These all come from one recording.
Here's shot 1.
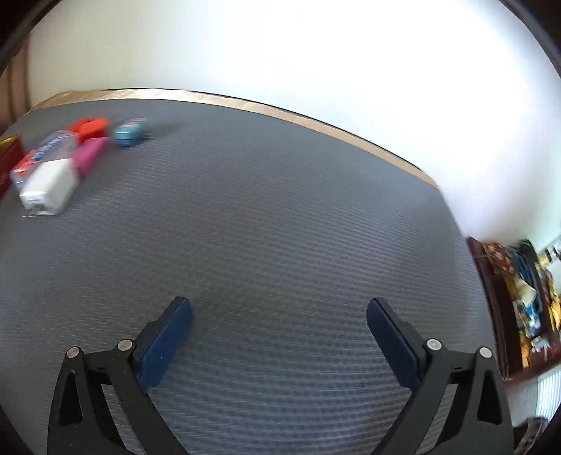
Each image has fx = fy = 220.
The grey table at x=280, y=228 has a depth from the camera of 17.4 cm.
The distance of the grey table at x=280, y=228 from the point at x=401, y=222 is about 16.5 cm.
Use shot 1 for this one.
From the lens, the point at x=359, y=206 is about 22.6 cm away.
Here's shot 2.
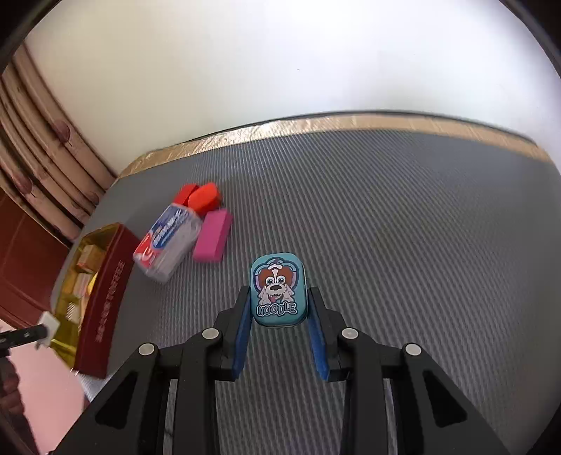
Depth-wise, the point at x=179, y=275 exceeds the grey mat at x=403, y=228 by 5.3 cm.
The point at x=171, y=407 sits 13.5 cm from the camera.
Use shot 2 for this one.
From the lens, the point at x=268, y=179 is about 27.9 cm away.
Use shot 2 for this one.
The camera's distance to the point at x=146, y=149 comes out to 57.8 cm.
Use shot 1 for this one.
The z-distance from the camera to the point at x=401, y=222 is 23.9 cm.
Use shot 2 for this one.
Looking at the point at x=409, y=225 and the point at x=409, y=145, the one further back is the point at x=409, y=145.
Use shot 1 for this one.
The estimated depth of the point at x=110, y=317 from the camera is 9.4 cm.
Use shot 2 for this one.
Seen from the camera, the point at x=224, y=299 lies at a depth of 20.0 cm.
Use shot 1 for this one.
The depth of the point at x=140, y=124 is 18.3 cm.
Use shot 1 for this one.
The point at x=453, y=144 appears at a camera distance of 36.2 cm.
